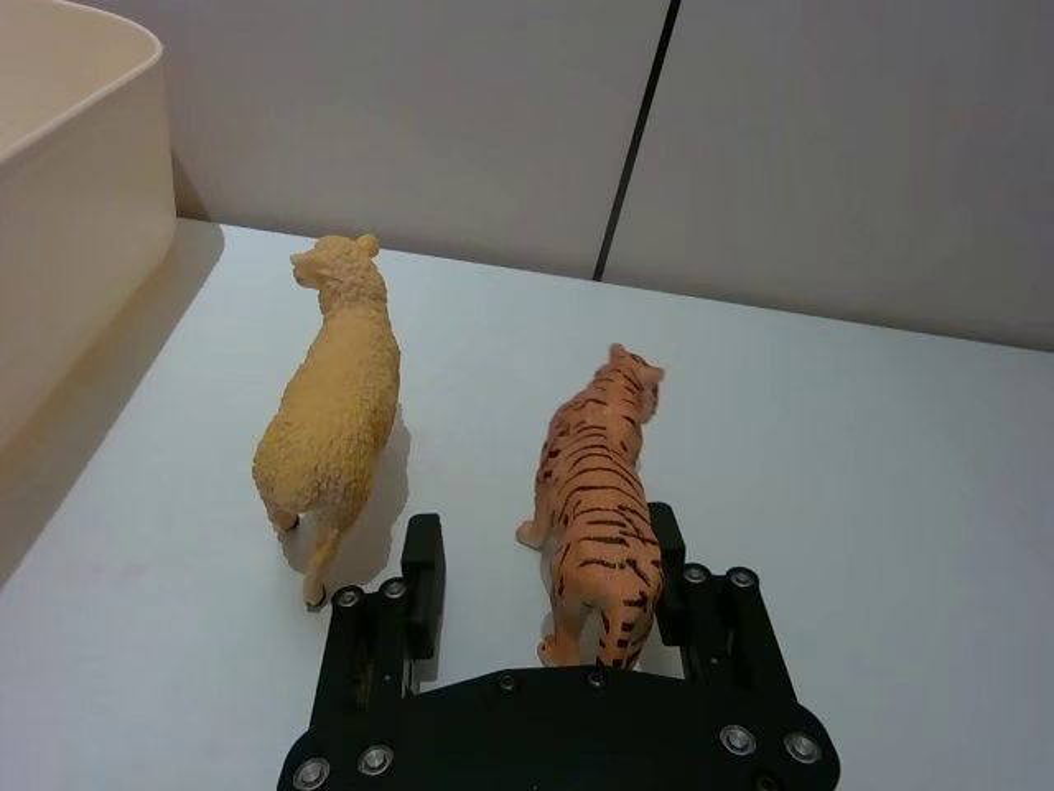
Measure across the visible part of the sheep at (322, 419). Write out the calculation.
Real size ≈ 2.7 cm
Opposite edges: (277, 411), (391, 432)
Apparent size = √((391 - 277)² + (432 - 411)²) = 116 px
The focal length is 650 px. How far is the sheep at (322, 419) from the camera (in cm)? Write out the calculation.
Depth = focal length × real size / apparent size = 650 × 2.7 / 116 = 15.1 cm
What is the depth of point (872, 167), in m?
0.287
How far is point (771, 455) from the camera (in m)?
0.253
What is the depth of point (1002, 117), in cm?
27.2
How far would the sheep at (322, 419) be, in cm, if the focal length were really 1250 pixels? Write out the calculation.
Depth = focal length × real size / apparent size = 1250 × 2.7 / 116 = 29.1 cm
